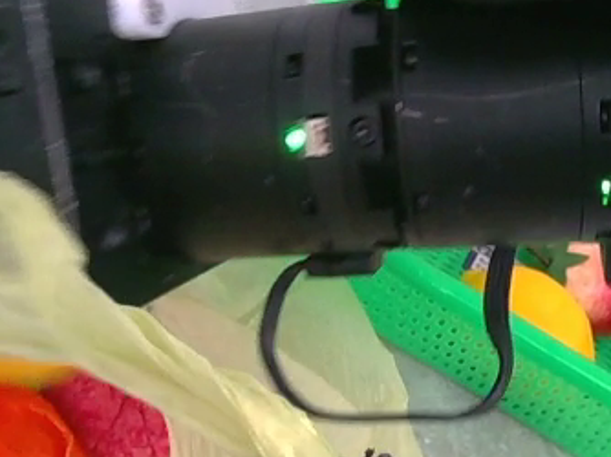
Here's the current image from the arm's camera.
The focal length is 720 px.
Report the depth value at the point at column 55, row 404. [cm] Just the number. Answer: 27.7
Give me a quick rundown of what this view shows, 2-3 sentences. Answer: A black cylindrical piece of robot hardware with small green lights and a looping black cable fills the upper part of the frame. Behind it on the right is a green perforated basket with an orange-yellow fruit and a pinkish-red one. At lower left, a pale yellow translucent bag sits by some red, orange and bumpy pink items.
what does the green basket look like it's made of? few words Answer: Perforated green plastic
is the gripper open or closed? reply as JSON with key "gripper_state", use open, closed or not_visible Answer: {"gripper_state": "not_visible"}
